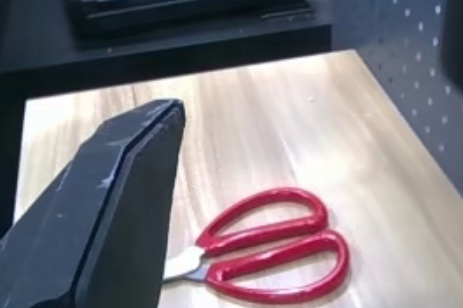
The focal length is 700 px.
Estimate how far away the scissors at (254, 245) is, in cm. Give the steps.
Real span ≈ 9.3 cm
Edges: (193, 245), (346, 245)
Span in the image = 346 - 193 = 153 px
Distance = focal length * real span / span in the image = 700 * 9.3 / 153 = 42.5 cm
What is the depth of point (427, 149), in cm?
50.8
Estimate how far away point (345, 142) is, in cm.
52.1
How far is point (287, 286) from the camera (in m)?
0.401
